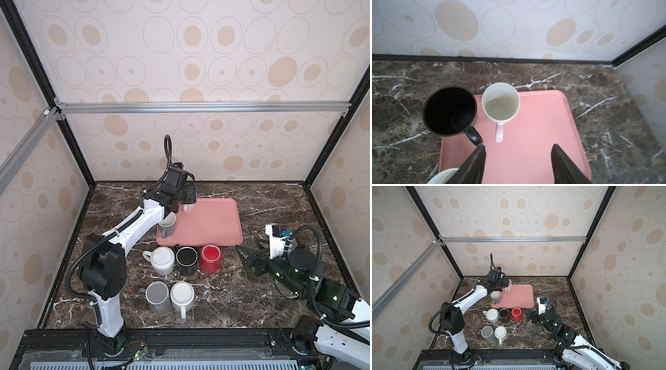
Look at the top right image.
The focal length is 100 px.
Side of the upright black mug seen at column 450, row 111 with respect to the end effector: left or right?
Left, I think.

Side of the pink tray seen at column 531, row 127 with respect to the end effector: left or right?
Right, I think.

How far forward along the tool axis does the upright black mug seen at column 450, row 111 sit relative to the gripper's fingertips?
14 cm along the approach axis.

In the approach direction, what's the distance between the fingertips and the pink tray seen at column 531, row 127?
About 17 cm along the axis.

